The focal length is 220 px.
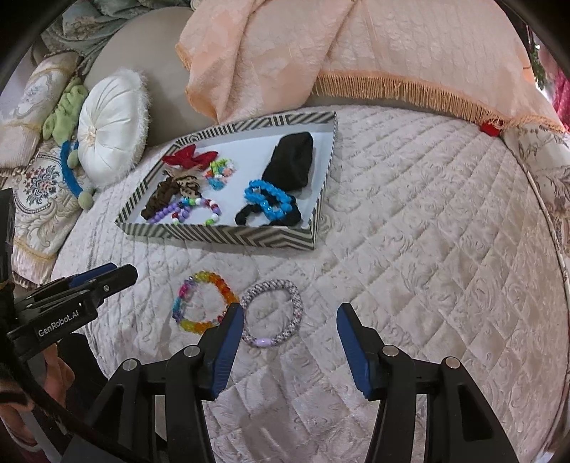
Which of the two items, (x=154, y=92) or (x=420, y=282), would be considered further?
(x=154, y=92)

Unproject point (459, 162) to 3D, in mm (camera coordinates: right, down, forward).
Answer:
(241, -127, 217)

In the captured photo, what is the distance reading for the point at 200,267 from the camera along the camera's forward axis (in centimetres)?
22.7

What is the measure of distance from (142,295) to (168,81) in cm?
57.1

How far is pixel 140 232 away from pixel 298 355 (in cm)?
27.8

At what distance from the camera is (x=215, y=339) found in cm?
8.4

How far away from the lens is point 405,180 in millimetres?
221

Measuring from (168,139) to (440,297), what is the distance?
772mm

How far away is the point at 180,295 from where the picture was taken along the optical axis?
0.668ft

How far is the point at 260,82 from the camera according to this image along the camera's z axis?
35.1cm

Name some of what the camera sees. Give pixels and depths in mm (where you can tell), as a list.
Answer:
- white round cushion (114, 125)
- striped tray (228, 235): 211 mm
- peach fringed blanket (321, 46)
- lilac woven bracelet (298, 297)
- rainbow bead bracelet (223, 290)

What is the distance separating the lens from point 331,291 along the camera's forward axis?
0.177 m

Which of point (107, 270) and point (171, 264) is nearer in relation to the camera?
point (107, 270)

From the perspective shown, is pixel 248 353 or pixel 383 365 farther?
pixel 248 353

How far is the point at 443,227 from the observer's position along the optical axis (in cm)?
17.8

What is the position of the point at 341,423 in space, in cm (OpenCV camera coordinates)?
(3.9, 12.0, 11.7)

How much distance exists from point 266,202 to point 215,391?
0.197 metres

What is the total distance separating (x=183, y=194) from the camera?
0.295m
